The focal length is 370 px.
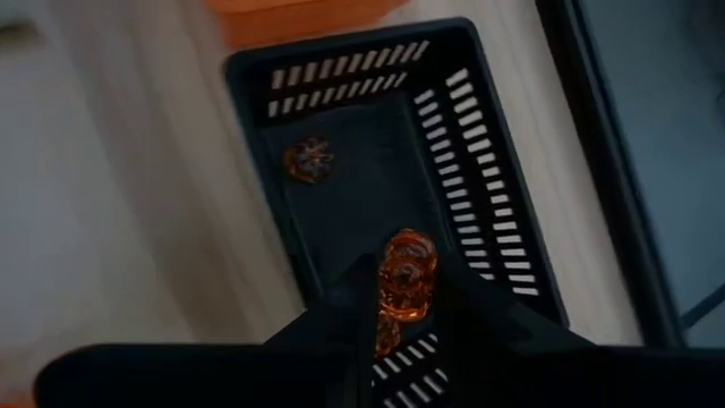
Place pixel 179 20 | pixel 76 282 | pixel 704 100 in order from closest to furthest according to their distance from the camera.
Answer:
1. pixel 76 282
2. pixel 179 20
3. pixel 704 100

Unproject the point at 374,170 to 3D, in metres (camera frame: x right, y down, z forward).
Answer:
(0.005, -0.019, 0.199)

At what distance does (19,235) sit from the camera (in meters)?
0.142

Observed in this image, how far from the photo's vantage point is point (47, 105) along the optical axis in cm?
14.9

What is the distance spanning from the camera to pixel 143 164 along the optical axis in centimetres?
16.0

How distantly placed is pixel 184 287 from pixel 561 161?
24.7 cm

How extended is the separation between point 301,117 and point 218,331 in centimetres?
10.8

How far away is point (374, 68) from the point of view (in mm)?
168

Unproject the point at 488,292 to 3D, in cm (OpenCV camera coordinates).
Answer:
(2.6, 1.8, 7.8)

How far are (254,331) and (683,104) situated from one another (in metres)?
1.310

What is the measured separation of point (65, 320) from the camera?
0.477 ft

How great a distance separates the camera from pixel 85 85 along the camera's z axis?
154mm

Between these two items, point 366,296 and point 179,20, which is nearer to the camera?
point 366,296

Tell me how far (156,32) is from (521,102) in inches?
8.55

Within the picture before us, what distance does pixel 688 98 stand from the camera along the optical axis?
1.024 meters

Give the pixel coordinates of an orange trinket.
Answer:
(407, 270)

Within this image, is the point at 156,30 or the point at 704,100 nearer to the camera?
the point at 156,30

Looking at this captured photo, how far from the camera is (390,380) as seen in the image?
0.169 m
